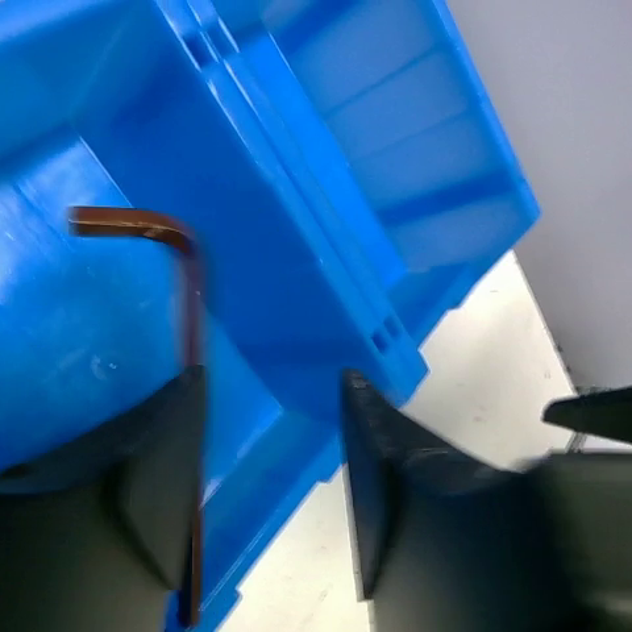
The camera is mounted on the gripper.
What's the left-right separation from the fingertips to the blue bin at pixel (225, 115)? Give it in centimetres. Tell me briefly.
Around 1.9 cm to the left.

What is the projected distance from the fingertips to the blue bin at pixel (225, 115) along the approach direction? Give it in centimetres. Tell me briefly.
Around 9.5 cm to go.

